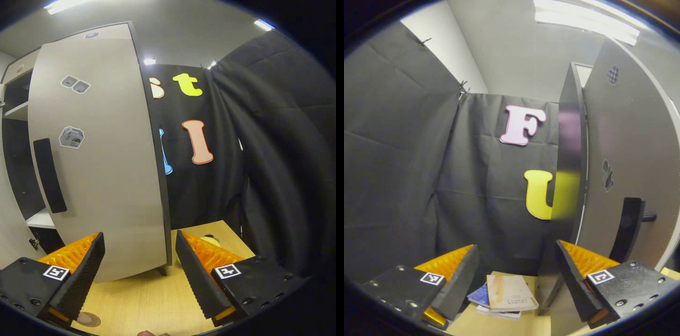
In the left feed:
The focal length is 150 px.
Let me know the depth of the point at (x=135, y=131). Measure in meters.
0.296 m

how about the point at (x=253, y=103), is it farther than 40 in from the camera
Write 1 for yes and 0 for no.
0

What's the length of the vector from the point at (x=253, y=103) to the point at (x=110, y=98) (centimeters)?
84.1 cm

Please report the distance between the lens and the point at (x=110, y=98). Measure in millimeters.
257 mm

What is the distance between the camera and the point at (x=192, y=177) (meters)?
0.895 m

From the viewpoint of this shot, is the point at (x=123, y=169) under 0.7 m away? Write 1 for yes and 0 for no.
1

